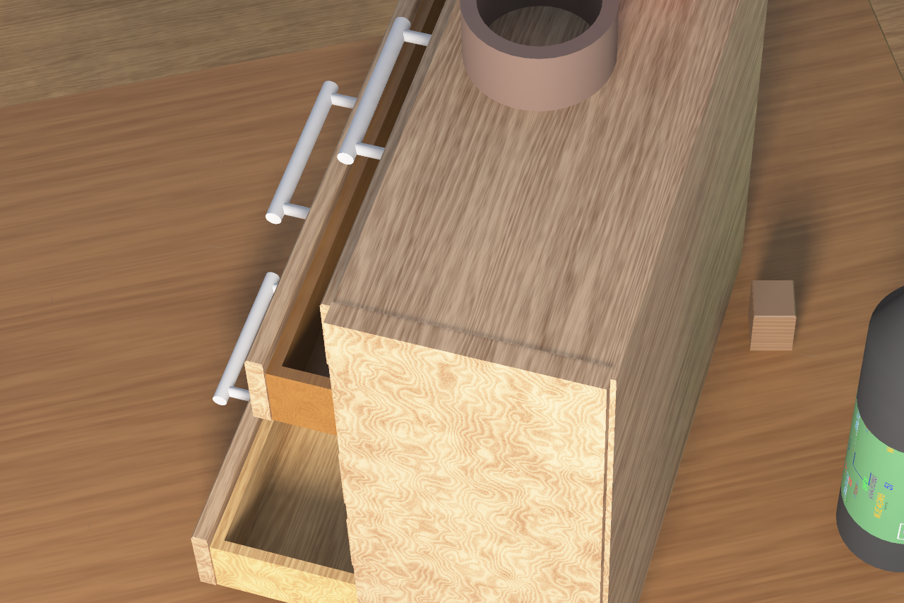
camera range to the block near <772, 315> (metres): 1.92
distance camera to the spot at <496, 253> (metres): 1.49
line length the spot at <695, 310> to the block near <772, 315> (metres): 0.17
